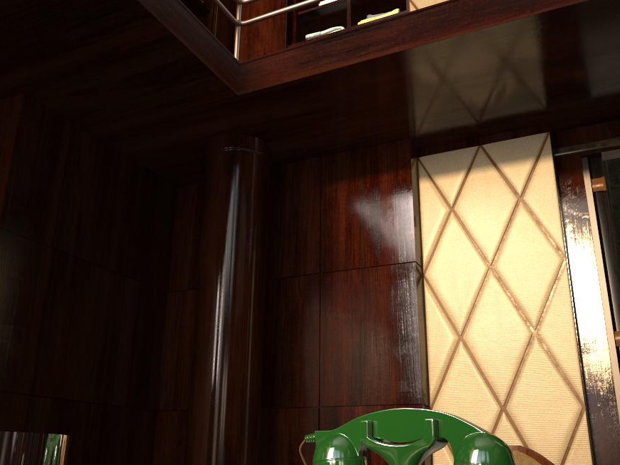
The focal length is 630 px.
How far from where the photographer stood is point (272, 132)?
116 inches

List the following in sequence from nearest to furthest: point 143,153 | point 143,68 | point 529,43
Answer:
1. point 529,43
2. point 143,68
3. point 143,153

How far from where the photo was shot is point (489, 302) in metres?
2.67

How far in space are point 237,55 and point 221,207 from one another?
0.68m

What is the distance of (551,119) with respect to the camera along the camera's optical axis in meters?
2.82

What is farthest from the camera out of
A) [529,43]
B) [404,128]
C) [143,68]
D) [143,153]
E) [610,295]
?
[143,153]

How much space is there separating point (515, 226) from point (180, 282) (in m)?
1.70

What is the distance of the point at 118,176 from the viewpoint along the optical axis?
3100 mm

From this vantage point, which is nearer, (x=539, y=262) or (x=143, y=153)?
(x=539, y=262)

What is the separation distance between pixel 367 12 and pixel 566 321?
7.39 ft

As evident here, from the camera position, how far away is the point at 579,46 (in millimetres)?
2340

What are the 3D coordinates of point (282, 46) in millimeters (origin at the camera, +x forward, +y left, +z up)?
(3728, 164, 1095)

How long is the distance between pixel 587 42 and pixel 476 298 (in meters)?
1.09

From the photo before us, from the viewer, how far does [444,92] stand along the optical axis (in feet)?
8.62

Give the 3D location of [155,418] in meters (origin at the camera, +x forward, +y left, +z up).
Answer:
(3.10, 0.76, -0.92)

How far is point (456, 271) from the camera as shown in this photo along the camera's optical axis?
2.78 metres

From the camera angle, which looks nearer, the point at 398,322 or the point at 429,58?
the point at 429,58

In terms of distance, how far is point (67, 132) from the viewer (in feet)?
9.32

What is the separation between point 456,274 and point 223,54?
1.36m

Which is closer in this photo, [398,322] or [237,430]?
[237,430]

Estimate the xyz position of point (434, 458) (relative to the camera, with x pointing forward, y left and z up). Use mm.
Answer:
(2565, -504, -917)

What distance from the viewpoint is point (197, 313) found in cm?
276

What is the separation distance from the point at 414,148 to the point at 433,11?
798 mm
